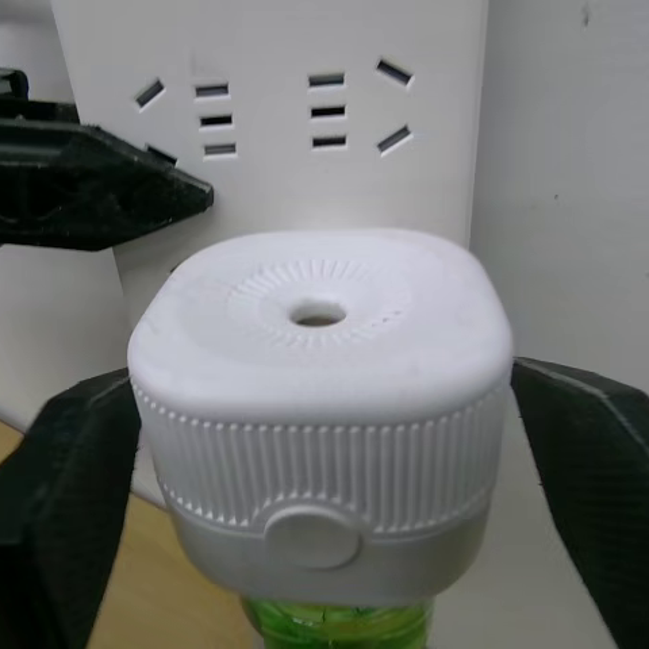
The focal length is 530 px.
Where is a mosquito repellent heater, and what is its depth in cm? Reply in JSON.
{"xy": [319, 392], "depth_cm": 6.6}
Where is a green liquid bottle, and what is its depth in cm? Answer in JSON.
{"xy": [340, 626], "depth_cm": 9.3}
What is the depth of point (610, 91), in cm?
15.6
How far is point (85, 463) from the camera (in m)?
0.069
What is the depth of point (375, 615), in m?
0.091
